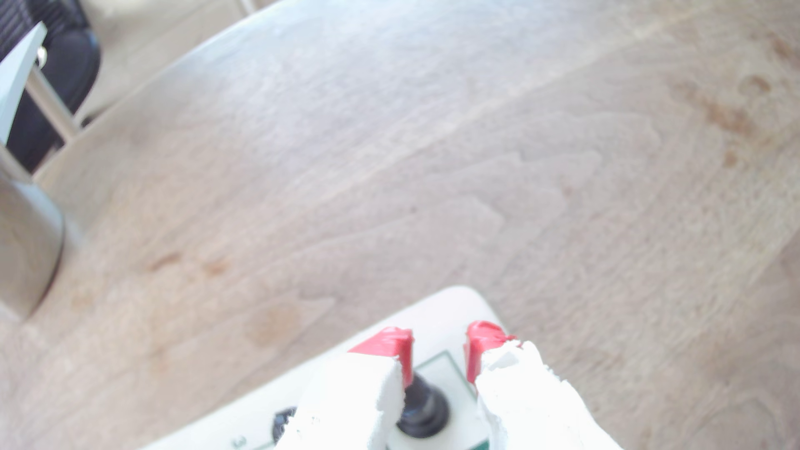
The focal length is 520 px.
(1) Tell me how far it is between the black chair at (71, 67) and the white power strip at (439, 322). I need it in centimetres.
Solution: 128.2 centimeters.
